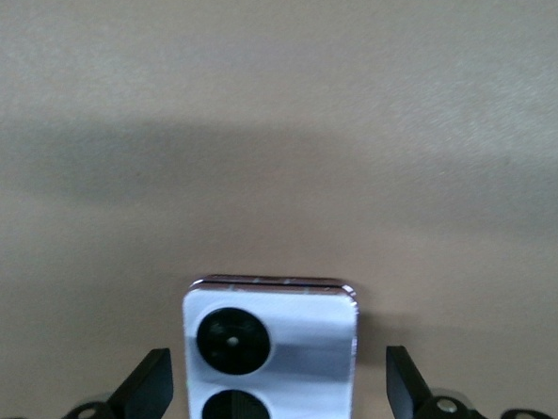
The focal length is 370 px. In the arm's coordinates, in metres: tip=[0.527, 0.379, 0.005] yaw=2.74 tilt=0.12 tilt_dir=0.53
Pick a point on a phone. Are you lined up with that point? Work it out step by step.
Phone: at (270, 341)
Spot straight below the gripper: (279, 353)
Gap right in the image ≈ -0.002 m
Gap up in the image ≈ 0.012 m
Image right, in the arm's axes = (cos(yaw), sin(yaw)) = (cos(2.74), sin(2.74)) = (-0.920, 0.391)
Image up, in the arm's axes = (-sin(yaw), cos(yaw)) = (-0.391, -0.920)
Move = gap right × image right + gap up × image up = -0.002 × (-0.920, 0.391) + 0.012 × (-0.391, -0.920) = (-0.003, -0.012) m
Goal = tip + move = (0.527, 0.379) + (-0.003, -0.012) = (0.524, 0.367) m
Distance to move = √((-0.003)² + (-0.012)²) = 0.012 m
Lined up (within 0.02 m)? 0.012 < 0.02, so yes
